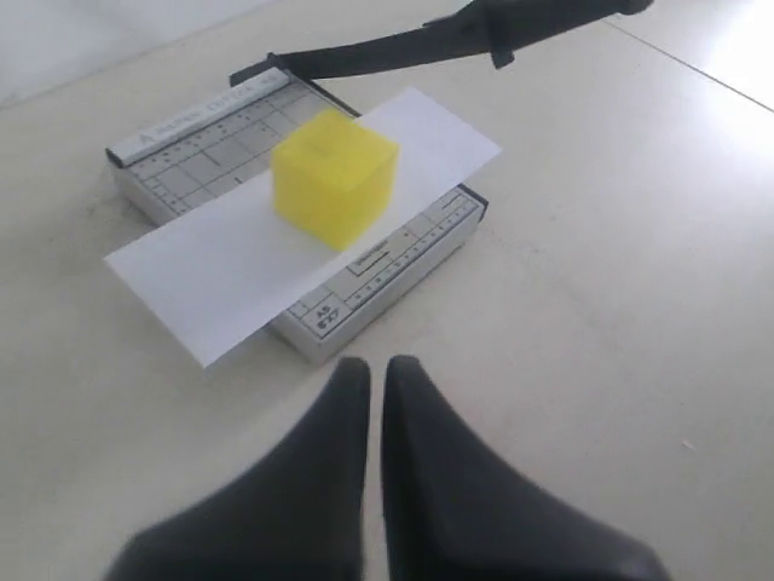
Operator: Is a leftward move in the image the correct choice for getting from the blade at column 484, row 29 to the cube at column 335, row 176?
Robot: Yes
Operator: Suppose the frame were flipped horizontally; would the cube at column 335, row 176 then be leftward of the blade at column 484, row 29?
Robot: No
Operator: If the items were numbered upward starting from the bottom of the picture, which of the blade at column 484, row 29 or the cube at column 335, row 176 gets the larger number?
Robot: The blade
